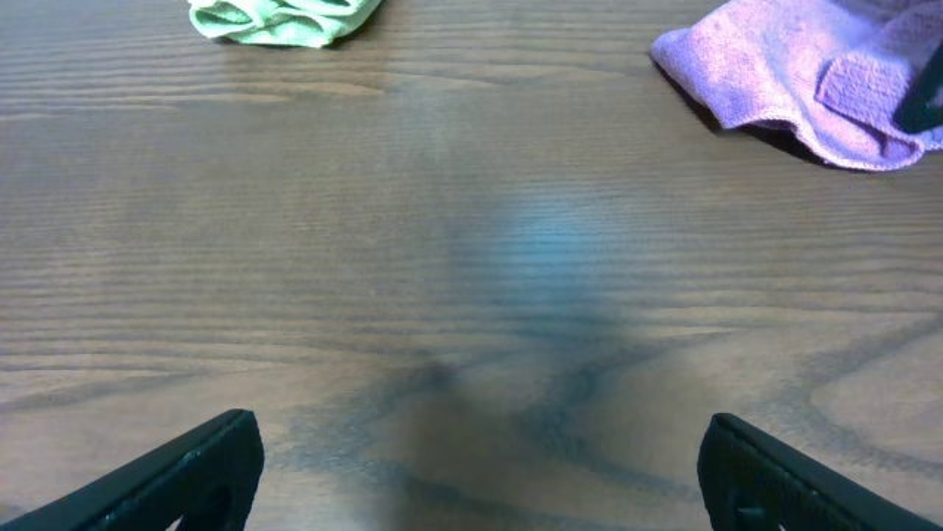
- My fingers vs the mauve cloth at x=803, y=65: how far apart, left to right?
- 8.2 in to the right to line up with the mauve cloth at x=803, y=65.
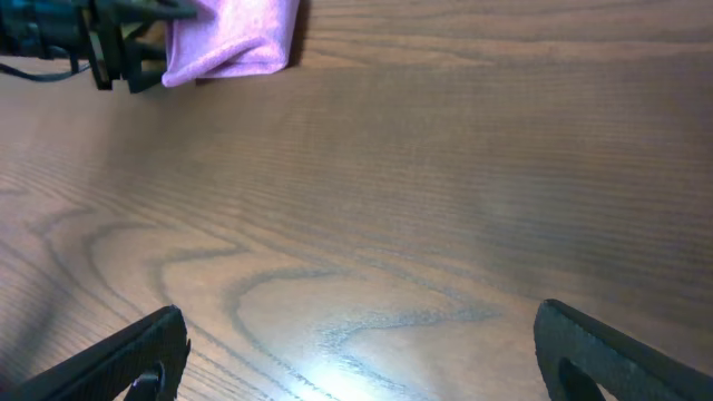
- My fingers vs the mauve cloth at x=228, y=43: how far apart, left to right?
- 4.7 in to the left to line up with the mauve cloth at x=228, y=43.
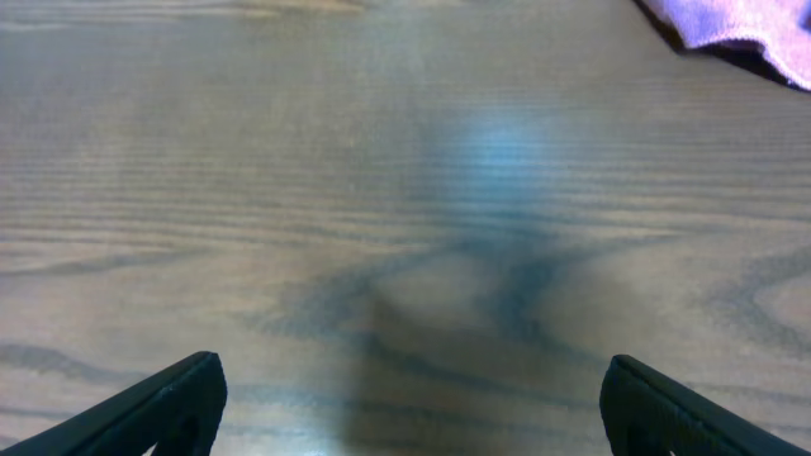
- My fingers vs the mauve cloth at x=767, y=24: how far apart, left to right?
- 8.7 in to the right to line up with the mauve cloth at x=767, y=24.
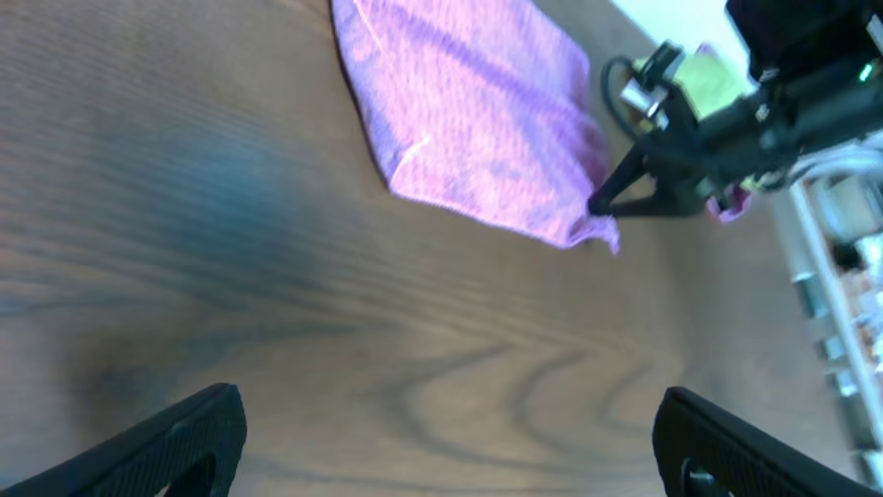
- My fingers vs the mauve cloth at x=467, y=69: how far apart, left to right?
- 0.7 in to the right to line up with the mauve cloth at x=467, y=69.
